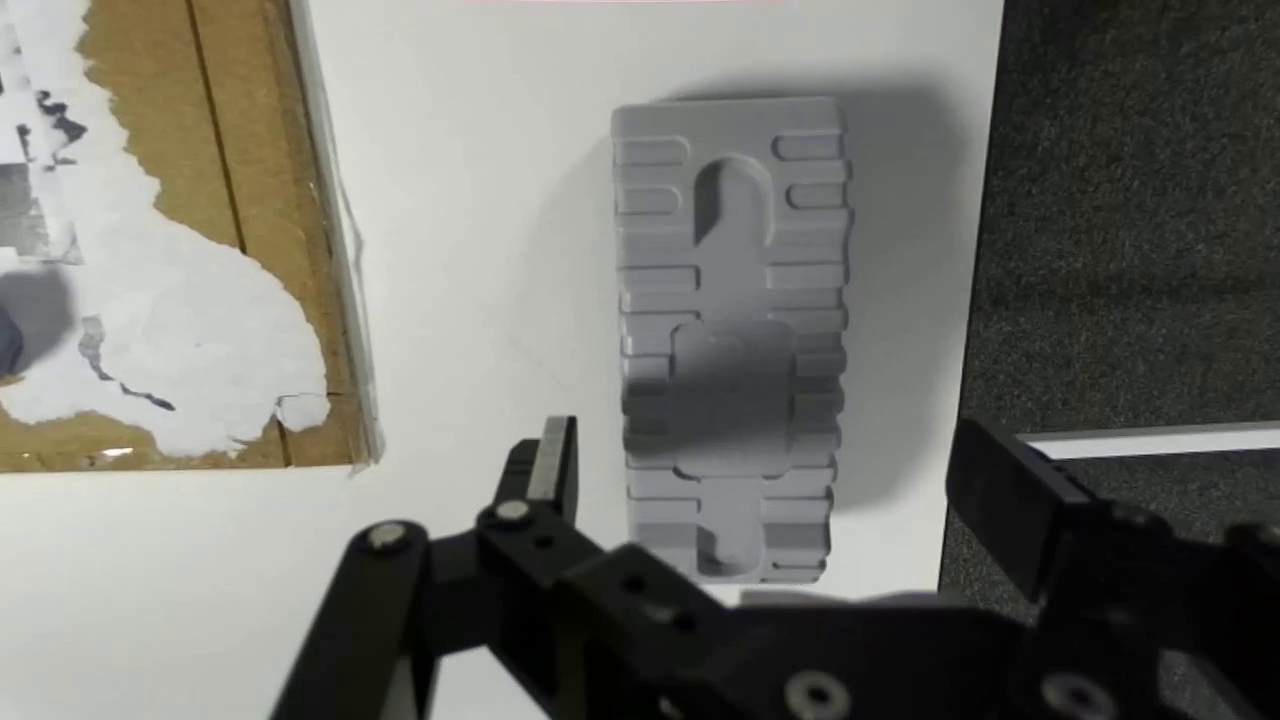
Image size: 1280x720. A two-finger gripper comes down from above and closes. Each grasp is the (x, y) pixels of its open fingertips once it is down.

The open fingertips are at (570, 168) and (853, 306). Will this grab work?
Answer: Yes

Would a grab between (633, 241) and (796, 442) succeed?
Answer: No

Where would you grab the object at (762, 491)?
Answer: [[582, 352], [855, 342]]

